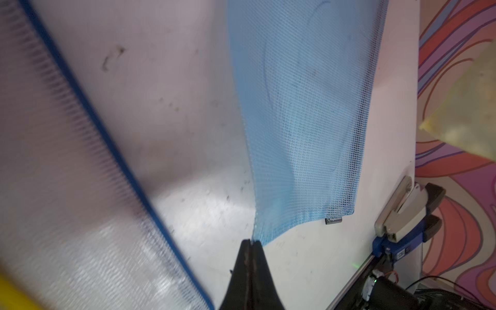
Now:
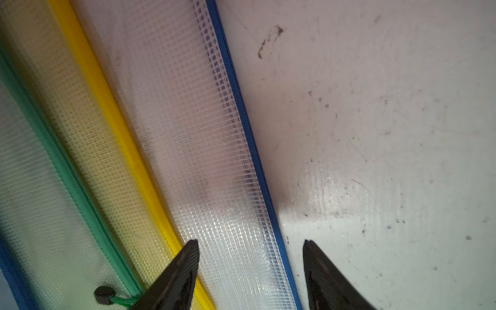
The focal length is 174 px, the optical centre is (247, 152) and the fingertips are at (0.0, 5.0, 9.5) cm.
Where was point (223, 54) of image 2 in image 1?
[60, 65]
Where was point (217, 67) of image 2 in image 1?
[57, 81]
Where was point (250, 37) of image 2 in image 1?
[91, 52]
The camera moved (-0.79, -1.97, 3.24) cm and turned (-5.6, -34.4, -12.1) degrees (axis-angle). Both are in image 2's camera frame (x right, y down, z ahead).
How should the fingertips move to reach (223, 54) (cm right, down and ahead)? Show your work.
Same point in image 1: (60, 65)
Lens distortion: small
With the camera's turn undone = (60, 65) rotated by (5.6, 34.4, 12.1) degrees = (220, 53)
Disparity in x = 220 - 223 = -3 px, too small to triangulate
Depth by eye ≈ 8.9 cm
Right of the camera ≈ -1.3 cm
Down from the camera ≈ -4.8 cm
Offset = (right, down, depth) - fingertips = (-1.3, -4.8, 8.9) - (0.0, 5.0, 9.5) = (-1.3, -9.8, -0.6) cm
Between the fingers? no
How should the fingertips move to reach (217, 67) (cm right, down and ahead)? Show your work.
Same point in image 1: (57, 81)
Lens distortion: small
With the camera's turn undone = (57, 81) rotated by (5.6, 34.4, 12.1) degrees = (216, 66)
Disparity in x = 216 - 217 = -1 px, too small to triangulate
Depth by eye ≈ 9.1 cm
Right of the camera ≈ -1.6 cm
Down from the camera ≈ -4.2 cm
Offset = (right, down, depth) - fingertips = (-1.6, -4.2, 9.1) - (0.0, 5.0, 9.5) = (-1.6, -9.2, -0.4) cm
Between the fingers? no
